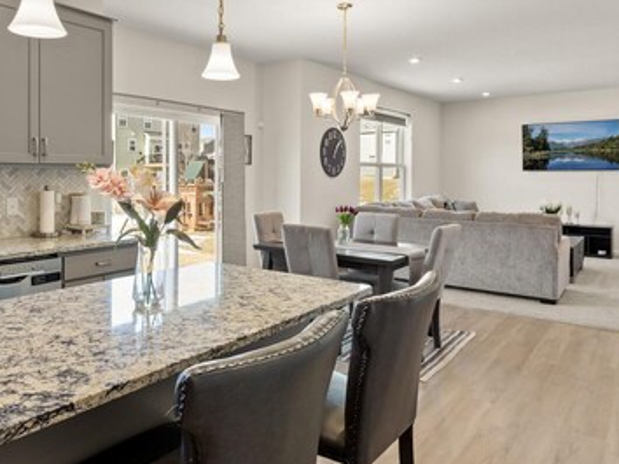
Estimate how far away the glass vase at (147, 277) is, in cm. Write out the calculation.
Endpoints: (151, 247), (147, 314)
True span ≈ 23.1 cm
Span in the image = √((151 - 147)² + (314 - 247)²) = 67 px
Focal length ≈ 550 px
Depth = focal length × true span / span in the image = 550 × 23.1 / 67 = 189.6 cm
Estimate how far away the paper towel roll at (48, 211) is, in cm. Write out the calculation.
Endpoints: (47, 186), (46, 237)
True span ≈ 33.8 cm
Span in the image = √((47 - 46)² + (237 - 186)²) = 51 px
Depth = focal length × true span / span in the image = 550 × 33.8 / 51 = 364.5 cm
